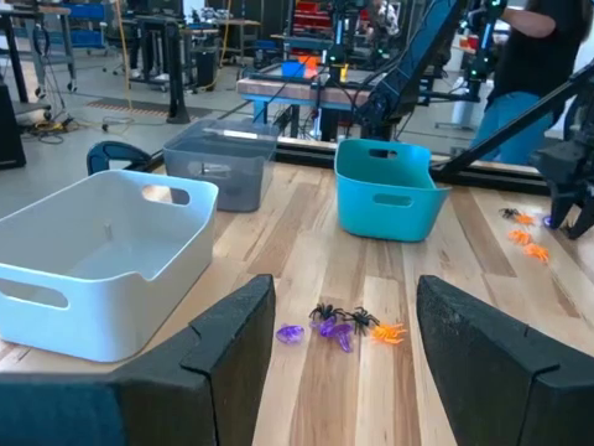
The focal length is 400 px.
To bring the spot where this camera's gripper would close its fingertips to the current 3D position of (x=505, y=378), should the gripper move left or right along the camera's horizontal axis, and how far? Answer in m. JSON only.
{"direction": "right", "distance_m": 0.020}

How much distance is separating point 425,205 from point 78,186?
0.376m

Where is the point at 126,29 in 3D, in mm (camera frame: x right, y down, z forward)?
(-2053, -2341, 4916)

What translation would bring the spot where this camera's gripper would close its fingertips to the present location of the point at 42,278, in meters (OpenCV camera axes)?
(-0.184, 0.017, 0.162)

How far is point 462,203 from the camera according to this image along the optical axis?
2.126ft

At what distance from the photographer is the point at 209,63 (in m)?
4.877

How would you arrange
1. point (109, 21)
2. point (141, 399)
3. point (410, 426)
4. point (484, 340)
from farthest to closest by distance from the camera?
1. point (109, 21)
2. point (410, 426)
3. point (484, 340)
4. point (141, 399)

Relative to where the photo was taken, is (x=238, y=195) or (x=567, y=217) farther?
(x=567, y=217)

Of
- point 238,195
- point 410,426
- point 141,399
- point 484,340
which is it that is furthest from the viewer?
point 238,195

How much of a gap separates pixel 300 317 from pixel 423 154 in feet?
1.242

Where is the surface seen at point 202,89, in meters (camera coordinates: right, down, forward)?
(-1.182, -1.667, 5.080)

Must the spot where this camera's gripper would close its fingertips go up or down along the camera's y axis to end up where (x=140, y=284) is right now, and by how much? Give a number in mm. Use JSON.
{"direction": "down", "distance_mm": 25}

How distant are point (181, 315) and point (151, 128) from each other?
4.087 m

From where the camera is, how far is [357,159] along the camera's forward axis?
65.5 cm

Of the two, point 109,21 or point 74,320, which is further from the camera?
point 109,21

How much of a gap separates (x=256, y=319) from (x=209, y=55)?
527.4 centimetres

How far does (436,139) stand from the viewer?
2.960 meters

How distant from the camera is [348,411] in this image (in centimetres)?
28.0

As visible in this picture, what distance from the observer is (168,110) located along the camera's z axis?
4672 mm

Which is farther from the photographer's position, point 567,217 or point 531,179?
point 531,179

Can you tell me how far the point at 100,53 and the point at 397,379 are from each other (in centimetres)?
623.6

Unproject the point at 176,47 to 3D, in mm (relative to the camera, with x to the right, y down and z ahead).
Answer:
(-1255, -1827, 4232)

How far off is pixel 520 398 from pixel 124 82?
6.146 meters

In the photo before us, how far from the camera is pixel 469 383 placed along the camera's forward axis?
0.076 m

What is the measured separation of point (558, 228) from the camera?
580 millimetres

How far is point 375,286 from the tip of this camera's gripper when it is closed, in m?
0.322

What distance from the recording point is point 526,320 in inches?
15.03
